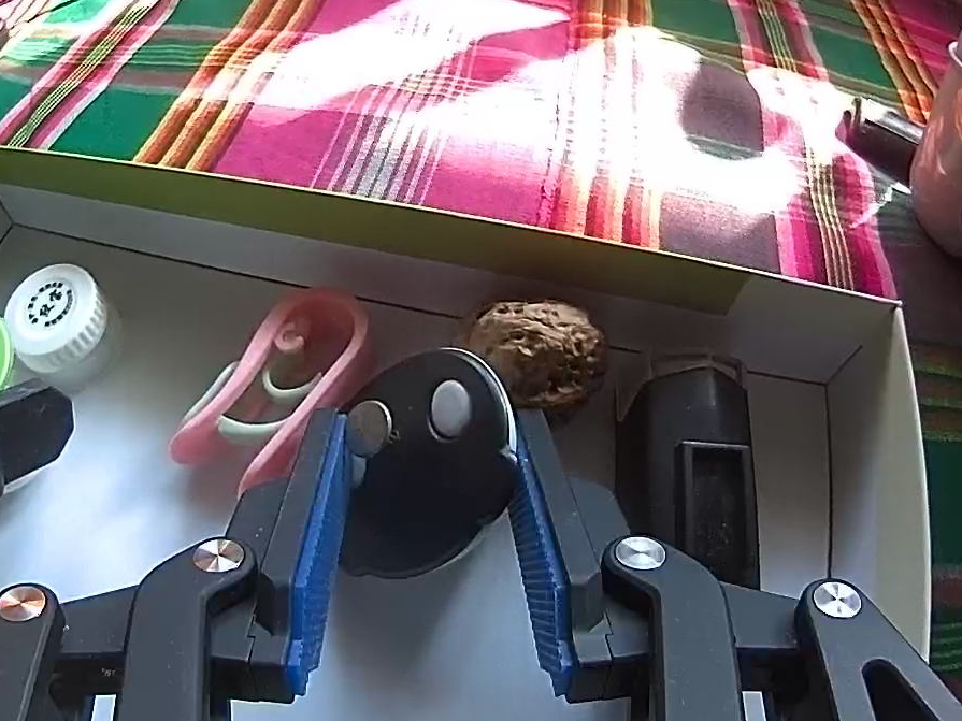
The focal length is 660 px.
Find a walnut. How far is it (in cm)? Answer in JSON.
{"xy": [537, 349], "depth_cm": 12.0}
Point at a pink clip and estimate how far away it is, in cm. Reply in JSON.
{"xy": [278, 374], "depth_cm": 13.3}
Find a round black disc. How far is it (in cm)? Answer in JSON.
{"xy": [425, 466], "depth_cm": 10.9}
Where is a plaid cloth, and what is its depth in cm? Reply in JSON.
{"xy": [477, 57], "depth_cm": 22.0}
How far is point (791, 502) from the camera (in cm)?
12.3
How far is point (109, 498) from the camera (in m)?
0.13
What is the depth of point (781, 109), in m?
0.21
